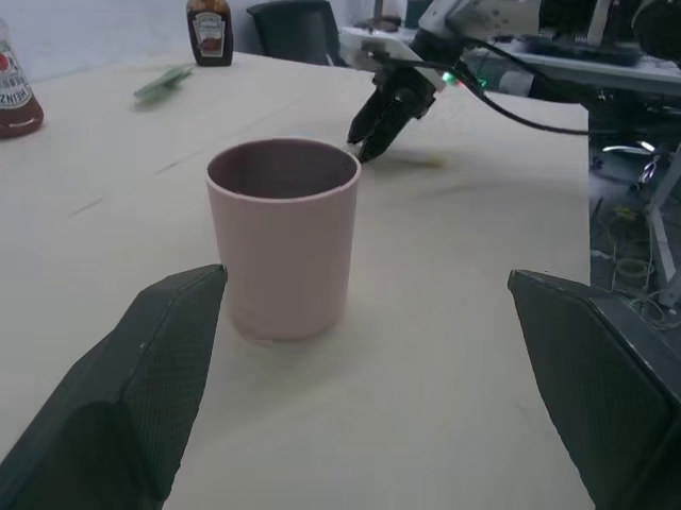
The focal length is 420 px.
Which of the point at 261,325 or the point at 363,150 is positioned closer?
the point at 261,325

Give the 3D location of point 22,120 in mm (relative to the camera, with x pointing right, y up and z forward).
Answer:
(-357, 153, 465)

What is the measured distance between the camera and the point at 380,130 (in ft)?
1.36

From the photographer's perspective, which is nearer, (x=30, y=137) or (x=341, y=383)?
(x=341, y=383)

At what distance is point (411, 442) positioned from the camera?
0.20 metres

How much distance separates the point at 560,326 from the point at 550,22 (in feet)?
1.19

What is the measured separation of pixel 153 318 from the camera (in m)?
0.07

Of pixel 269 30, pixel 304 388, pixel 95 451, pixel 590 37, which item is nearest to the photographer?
pixel 95 451

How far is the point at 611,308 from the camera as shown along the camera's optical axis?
0.235 feet

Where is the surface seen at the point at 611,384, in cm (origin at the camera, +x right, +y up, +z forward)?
(4.2, -2.0, 6.5)

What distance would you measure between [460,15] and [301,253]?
29.4 centimetres

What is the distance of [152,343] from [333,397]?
16.8 cm

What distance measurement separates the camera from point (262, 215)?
0.19m

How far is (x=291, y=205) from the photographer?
18.8 centimetres

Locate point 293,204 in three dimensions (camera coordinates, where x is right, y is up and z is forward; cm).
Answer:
(-2.1, 2.3, 18.8)

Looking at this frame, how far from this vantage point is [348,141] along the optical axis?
0.44m

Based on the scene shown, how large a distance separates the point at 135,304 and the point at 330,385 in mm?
167

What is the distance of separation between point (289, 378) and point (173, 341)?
0.541 ft

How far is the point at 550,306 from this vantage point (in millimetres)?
81

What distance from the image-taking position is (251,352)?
24.0 cm

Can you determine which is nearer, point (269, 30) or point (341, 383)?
point (341, 383)

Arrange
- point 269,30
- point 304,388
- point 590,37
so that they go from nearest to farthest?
point 304,388 < point 590,37 < point 269,30

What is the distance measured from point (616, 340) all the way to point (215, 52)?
823mm
